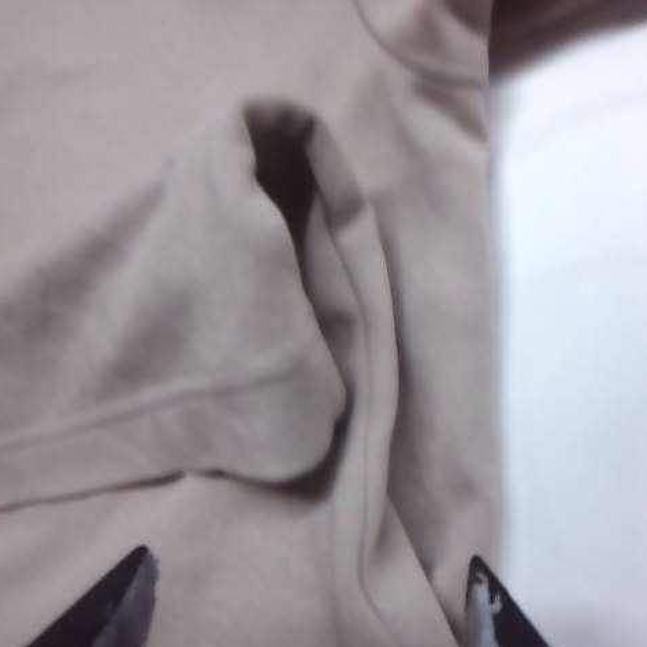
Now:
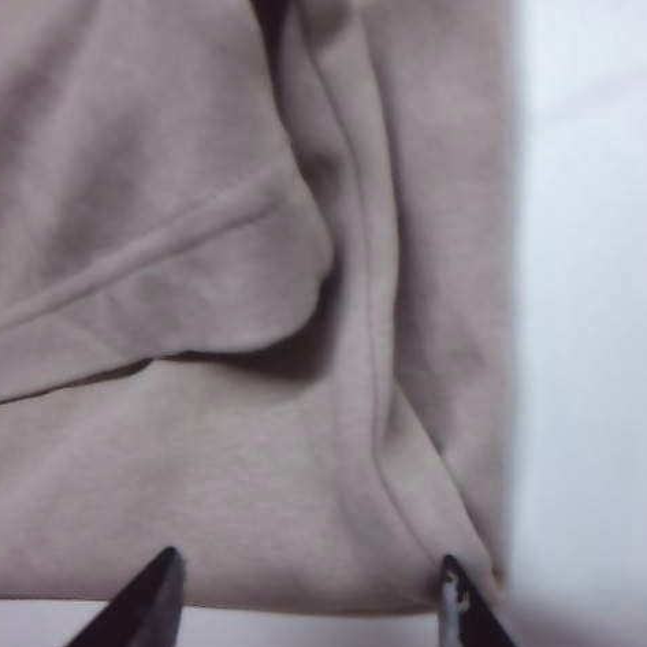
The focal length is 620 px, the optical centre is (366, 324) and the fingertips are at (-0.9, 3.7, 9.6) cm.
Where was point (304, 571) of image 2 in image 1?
out of view
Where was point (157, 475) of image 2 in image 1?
[183, 577]
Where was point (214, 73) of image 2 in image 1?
[255, 274]
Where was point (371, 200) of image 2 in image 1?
[377, 353]
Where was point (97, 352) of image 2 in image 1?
[138, 463]
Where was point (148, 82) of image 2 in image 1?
[202, 268]
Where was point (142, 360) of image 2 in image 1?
[177, 473]
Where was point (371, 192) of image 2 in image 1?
[377, 346]
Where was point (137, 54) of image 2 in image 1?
[195, 245]
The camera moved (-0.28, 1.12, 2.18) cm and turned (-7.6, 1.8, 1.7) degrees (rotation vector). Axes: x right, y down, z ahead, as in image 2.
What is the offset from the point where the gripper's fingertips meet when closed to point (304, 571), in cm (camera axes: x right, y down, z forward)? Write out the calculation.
Match in image 1: out of view, so can't triangulate
Estimated depth: about 11.7 cm
Right of the camera = (x - centre x) * depth / focal length = (304 - 366) * 11.7 / 620 = -1.2 cm
Down from the camera = (y - centre y) * depth / focal length = (571 - 324) * 11.7 / 620 = 4.7 cm
Offset = (right, down, depth) - fingertips = (-1.2, 4.7, 11.7) - (-0.9, 3.7, 9.6) = (-0.3, 1.0, 2.1) cm
If I closed now, would that point be between the fingertips? no
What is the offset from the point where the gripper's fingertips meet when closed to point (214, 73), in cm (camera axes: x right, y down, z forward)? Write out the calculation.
Match in image 1: (255, 274)
Lens distortion: small
With the camera's turn undone = (255, 274) rotated by (7.6, -1.8, -1.7) degrees = (230, 193)
Disparity in y = 193 - 73 = 120 px
Pixels from centre = 193 - 324 = -131 px
Depth = (focal length * move down - pixels from centre * move ahead) / disparity = (620 * 1.12 - (-131) * 2.18) / 120 = (694.4 - (-285.58)) / 120 = 979.98 / 120 = 8.2 cm
Right of the camera = (x - centre x) * depth / focal length = (214 - 366) * 8.2 / 620 = -2.0 cm
Down from the camera = (y - centre y) * depth / focal length = (73 - 324) * 8.2 / 620 = -3.3 cm
Offset = (right, down, depth) - fingertips = (-2.0, -3.3, 8.2) - (-0.9, 3.7, 9.6) = (-1.1, -7.0, -1.4) cm
If I closed now, would that point be between the fingertips? no
